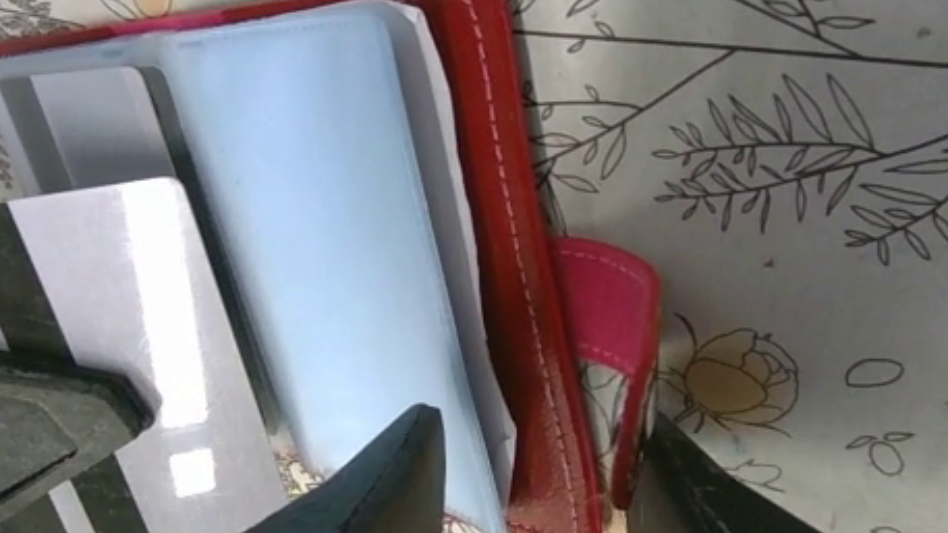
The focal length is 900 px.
Operator: Give me the range from the camera to the red leather seen at (556, 492).
Robot: Roughly 16.2 centimeters.
Operator: For the red leather seen at (556, 492), what's the left/right correction for the gripper?
Robot: Looks like 0.4 centimeters to the right.
